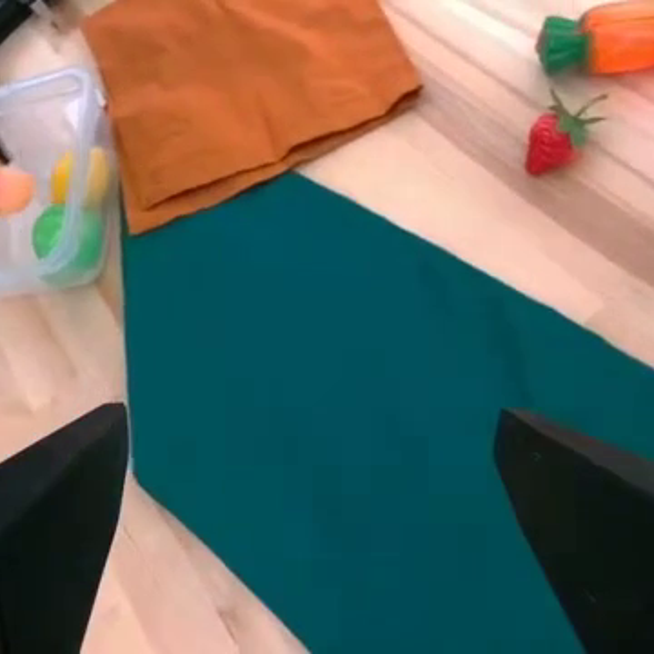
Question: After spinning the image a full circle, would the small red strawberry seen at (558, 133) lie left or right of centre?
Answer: right

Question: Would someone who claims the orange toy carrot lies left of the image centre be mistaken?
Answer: yes

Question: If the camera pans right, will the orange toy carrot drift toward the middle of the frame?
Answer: yes

